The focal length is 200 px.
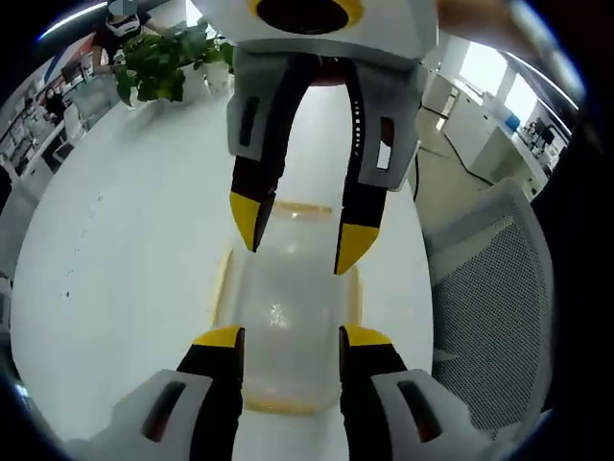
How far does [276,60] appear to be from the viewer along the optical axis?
0.224ft

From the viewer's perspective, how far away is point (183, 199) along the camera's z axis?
0.886 ft

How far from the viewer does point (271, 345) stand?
0.188m

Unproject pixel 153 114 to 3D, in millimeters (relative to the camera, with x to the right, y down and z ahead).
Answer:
(-460, -366, 422)

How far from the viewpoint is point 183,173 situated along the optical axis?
0.296 meters

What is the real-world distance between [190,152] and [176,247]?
0.200m

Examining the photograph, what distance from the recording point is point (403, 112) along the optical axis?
7.1cm

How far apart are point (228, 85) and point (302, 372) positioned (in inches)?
27.19

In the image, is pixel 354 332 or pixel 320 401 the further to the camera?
pixel 320 401

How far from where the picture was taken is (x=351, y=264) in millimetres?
129

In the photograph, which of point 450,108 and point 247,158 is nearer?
point 247,158

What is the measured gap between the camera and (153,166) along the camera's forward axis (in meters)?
0.305

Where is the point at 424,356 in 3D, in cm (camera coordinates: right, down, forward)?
(15.4, 15.5, 18.4)

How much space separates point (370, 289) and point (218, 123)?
43.3 centimetres

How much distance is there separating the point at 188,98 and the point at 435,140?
2653mm

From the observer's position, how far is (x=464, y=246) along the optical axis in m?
0.218

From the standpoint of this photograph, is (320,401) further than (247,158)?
Yes
